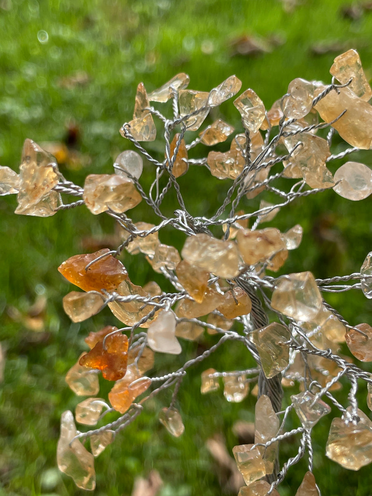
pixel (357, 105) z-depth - 10 centimeters
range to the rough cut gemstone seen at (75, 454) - 12 centimeters
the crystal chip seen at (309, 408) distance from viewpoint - 11 centimeters
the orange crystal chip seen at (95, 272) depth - 11 centimeters
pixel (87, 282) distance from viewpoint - 11 centimeters
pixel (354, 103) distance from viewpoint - 10 centimeters
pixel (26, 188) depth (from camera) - 10 centimeters
